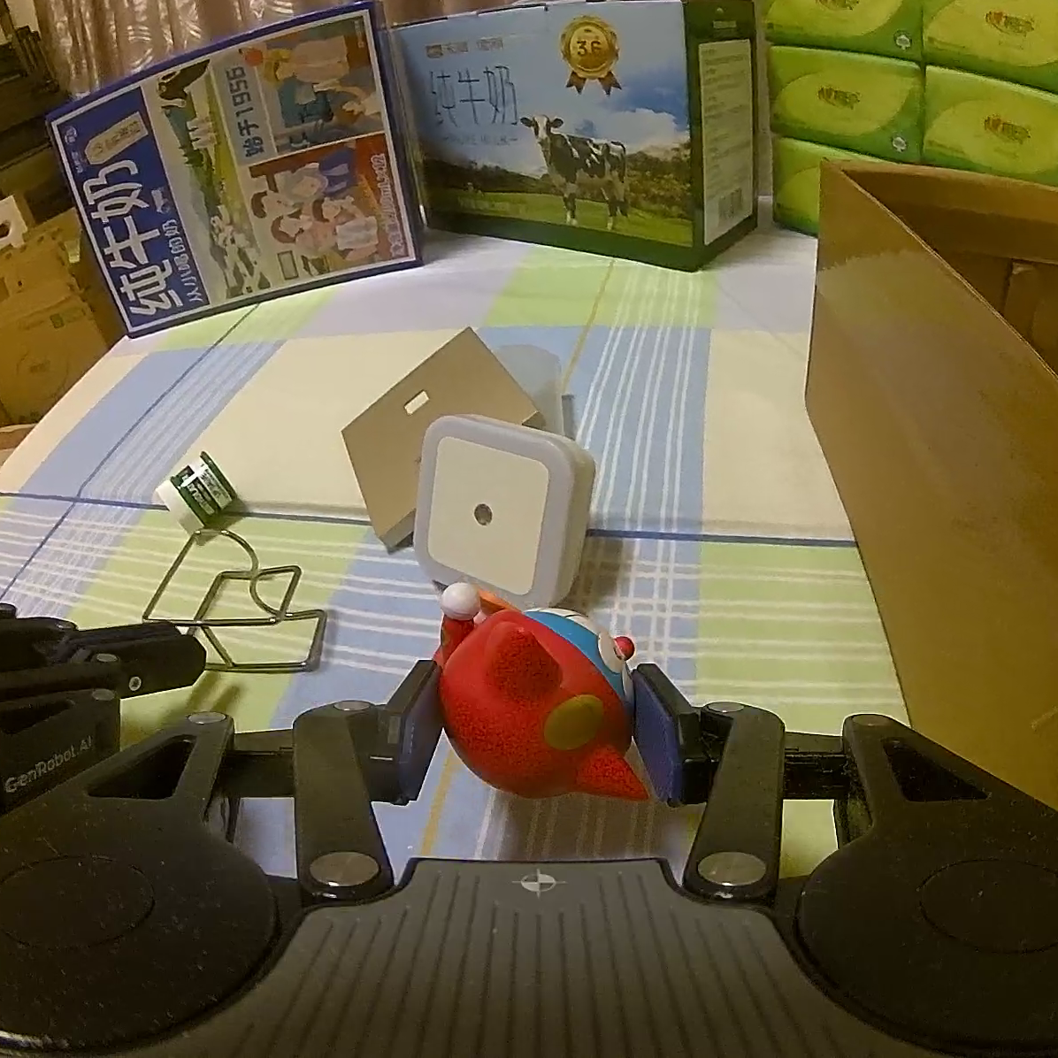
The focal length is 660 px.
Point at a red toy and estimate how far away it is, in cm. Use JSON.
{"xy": [536, 688], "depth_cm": 11.5}
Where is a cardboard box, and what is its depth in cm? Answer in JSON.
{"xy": [590, 126], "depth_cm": 40.0}
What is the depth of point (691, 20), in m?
0.312
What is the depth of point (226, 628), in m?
0.252
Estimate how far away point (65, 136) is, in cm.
35.2
